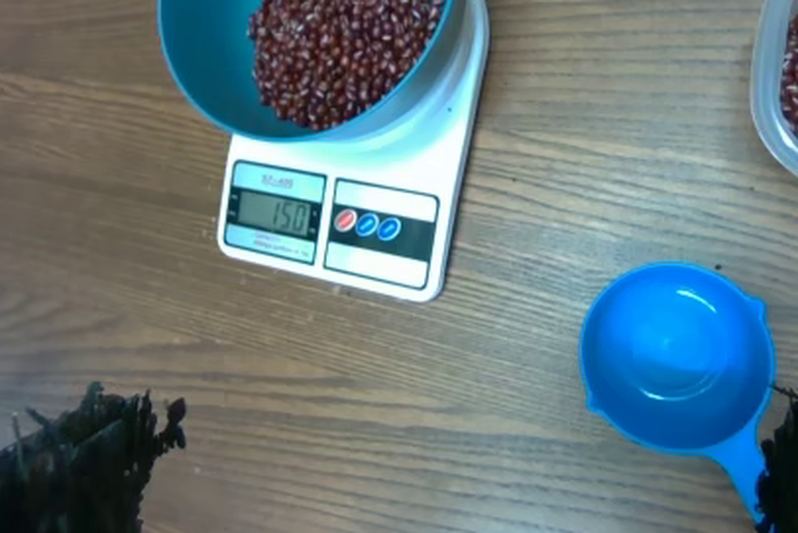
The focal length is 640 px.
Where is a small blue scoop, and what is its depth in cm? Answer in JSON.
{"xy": [679, 360], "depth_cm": 31.7}
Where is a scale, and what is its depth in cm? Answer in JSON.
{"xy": [339, 207], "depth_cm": 38.5}
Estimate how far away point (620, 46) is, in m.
0.371
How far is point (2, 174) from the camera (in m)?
0.490
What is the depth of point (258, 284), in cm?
41.7
